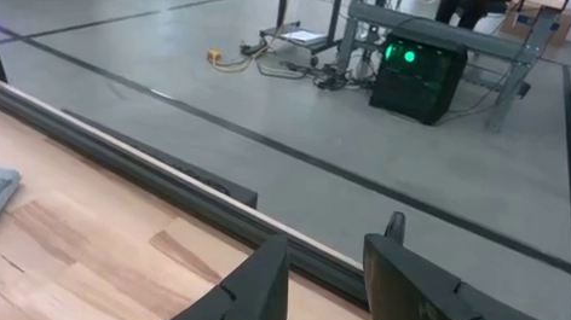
Determine whether point <495, 41> is located at a distance greater than 3.1 m from the camera. (Y/N)
N

Which of point <104, 137> and point <369, 127> is at the front, depth-wise?
point <104, 137>

Who's closer to the camera, point <436, 180> or point <547, 128>?
point <436, 180>

